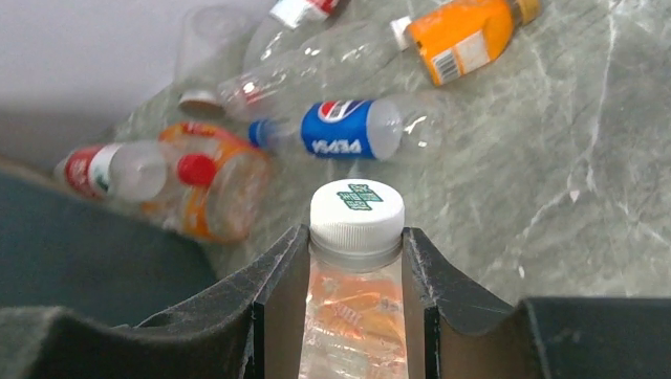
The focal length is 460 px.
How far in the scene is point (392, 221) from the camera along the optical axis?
5.28 inches

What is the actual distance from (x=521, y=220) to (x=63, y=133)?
2.166 feet

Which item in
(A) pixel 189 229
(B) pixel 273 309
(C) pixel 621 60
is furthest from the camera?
(A) pixel 189 229

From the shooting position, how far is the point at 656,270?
0.304 m

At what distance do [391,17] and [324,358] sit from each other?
0.436m

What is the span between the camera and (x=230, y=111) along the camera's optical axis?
503 mm

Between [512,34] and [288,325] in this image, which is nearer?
[288,325]

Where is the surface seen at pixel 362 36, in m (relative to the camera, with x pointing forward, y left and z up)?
(0.503, -0.031, 0.171)

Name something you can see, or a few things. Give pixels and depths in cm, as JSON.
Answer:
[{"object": "Pepsi bottle", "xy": [348, 129], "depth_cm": 40.1}, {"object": "small orange bottle", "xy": [469, 27], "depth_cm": 38.4}]

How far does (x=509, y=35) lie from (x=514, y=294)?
0.757ft

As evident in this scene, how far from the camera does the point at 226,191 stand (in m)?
0.460

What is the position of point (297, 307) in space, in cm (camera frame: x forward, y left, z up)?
(12.1, 1.0, -3.1)

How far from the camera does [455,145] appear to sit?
41.2 centimetres

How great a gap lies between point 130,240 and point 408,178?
25.8cm

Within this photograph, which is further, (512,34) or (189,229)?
(189,229)

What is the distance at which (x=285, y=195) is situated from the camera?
49.3cm

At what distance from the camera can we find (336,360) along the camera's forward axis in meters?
0.138

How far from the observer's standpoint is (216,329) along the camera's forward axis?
6.6cm
